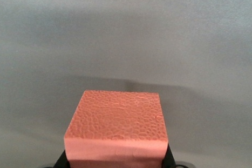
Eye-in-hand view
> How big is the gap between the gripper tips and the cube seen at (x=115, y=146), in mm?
The fingertips are 44 mm from the cube seen at (x=115, y=146).
